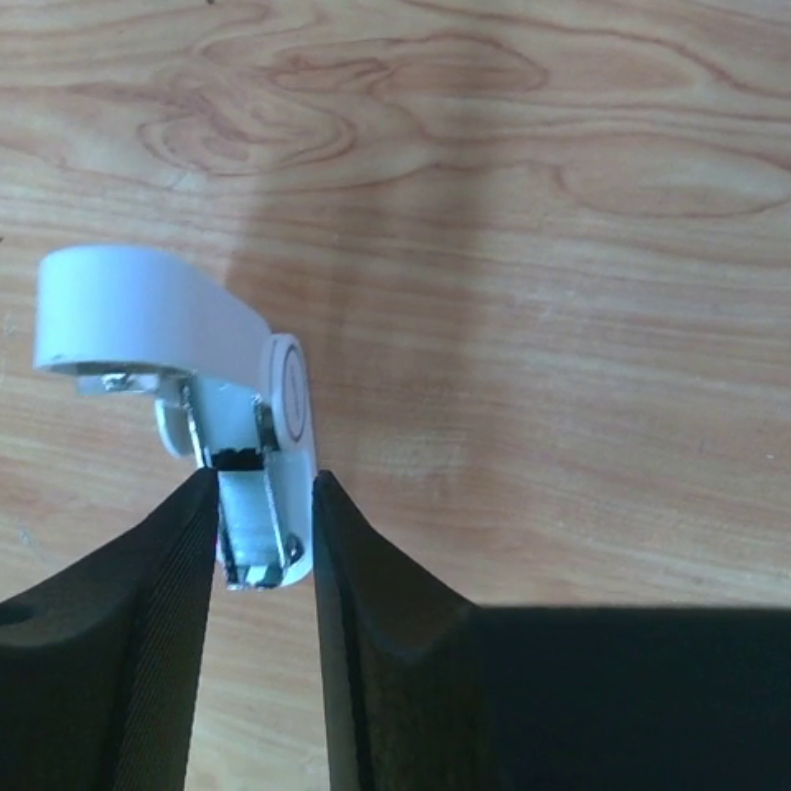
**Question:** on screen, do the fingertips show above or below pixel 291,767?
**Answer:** above

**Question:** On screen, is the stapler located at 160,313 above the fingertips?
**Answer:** yes

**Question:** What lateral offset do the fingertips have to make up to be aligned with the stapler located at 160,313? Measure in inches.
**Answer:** 0.5 to the left

